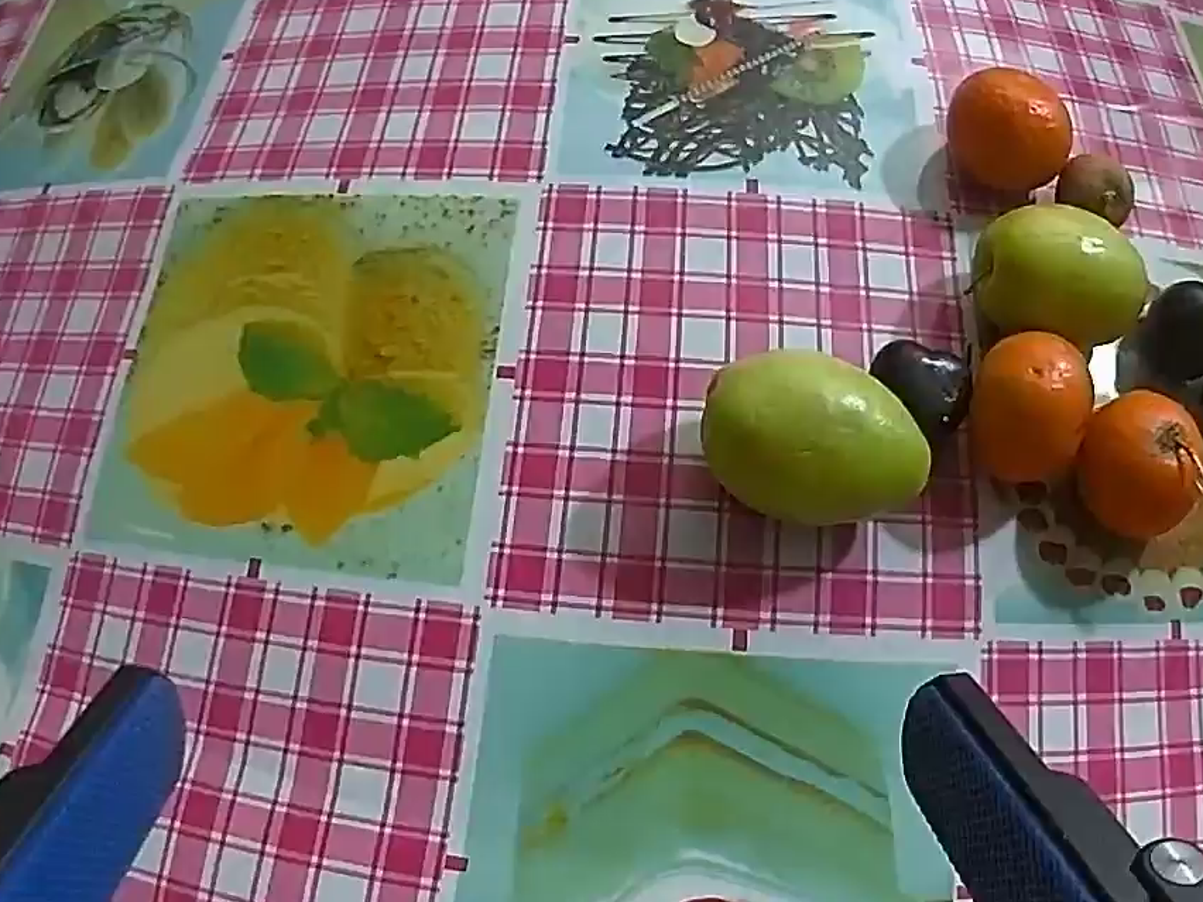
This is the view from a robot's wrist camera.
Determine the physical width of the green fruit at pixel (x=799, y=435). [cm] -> 3.7
